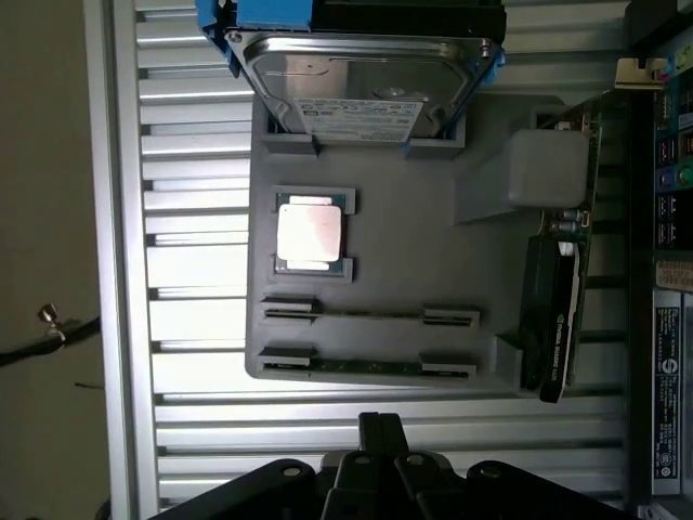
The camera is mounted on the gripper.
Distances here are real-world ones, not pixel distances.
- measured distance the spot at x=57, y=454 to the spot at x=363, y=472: 1.540 metres
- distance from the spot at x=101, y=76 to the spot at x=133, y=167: 0.069 metres
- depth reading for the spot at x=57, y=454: 1.263 metres
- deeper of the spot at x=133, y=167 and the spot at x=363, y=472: The spot at x=133, y=167
